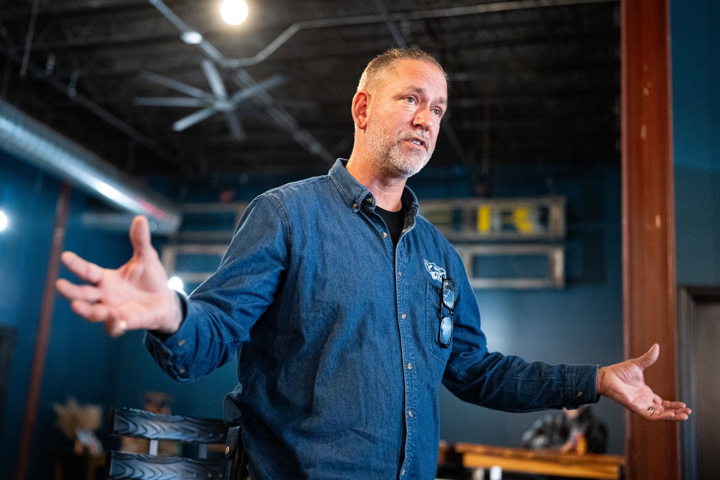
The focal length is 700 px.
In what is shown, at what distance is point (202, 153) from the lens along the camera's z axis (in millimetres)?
10414

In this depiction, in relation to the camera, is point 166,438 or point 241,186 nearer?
point 166,438

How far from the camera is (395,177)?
5.74 feet

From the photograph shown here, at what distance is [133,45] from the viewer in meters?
7.48

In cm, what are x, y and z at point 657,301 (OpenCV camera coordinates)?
(93, 19, 219)

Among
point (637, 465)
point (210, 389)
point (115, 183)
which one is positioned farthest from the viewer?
point (210, 389)

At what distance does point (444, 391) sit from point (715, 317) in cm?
699

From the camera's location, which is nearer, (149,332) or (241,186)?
(149,332)

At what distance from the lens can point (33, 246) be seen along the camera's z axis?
919cm

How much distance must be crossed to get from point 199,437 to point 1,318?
8.08 meters

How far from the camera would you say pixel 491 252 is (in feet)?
30.0

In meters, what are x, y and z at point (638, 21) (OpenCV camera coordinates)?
(0.95, -0.75, 2.40)

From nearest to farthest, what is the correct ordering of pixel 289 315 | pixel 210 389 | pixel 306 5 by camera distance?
pixel 289 315
pixel 306 5
pixel 210 389

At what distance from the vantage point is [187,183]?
36.7 ft

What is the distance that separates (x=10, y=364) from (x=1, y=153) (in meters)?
2.64

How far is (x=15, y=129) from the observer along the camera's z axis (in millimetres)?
6734

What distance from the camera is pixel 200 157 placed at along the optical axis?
10.5 meters

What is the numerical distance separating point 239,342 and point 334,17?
5468 millimetres

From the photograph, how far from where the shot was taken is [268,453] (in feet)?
4.79

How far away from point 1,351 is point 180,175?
376 centimetres

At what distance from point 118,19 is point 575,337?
653cm

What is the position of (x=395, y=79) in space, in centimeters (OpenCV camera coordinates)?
(9, -41, 178)

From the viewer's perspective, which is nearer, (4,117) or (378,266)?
(378,266)
